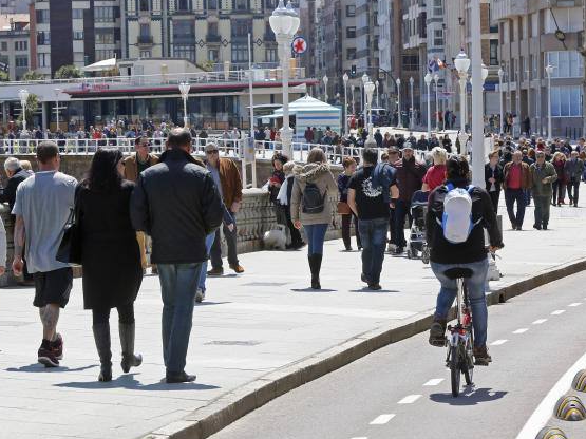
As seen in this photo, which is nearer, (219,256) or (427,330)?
(427,330)

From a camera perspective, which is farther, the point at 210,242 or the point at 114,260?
the point at 210,242

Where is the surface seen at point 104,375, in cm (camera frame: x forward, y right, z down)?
(1238, -134, 110)

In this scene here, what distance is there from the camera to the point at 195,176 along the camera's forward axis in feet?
40.1

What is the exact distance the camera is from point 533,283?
75.5 ft

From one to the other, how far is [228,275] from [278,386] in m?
10.6

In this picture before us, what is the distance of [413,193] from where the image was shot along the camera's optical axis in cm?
2852

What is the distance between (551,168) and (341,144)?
3015cm

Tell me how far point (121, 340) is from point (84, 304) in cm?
47

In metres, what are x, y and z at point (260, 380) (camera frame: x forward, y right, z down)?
(12.30, -0.23, 1.14)

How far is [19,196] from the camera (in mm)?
13409

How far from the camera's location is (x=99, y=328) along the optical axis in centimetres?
1241

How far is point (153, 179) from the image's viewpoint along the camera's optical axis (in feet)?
40.1

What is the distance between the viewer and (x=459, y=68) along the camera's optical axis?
5130 centimetres

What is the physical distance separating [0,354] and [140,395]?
9.18ft

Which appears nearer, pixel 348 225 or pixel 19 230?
pixel 19 230

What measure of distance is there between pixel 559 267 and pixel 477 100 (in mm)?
3920

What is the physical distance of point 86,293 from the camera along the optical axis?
1244 centimetres

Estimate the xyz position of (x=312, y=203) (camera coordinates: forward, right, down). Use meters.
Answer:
(20.64, 0.23, -0.19)

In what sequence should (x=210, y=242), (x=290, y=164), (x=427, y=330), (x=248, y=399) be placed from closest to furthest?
(x=248, y=399) → (x=427, y=330) → (x=210, y=242) → (x=290, y=164)

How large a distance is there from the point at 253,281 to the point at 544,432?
12408 mm

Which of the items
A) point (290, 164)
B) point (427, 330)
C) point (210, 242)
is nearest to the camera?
point (427, 330)

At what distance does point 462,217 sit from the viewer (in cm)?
1272
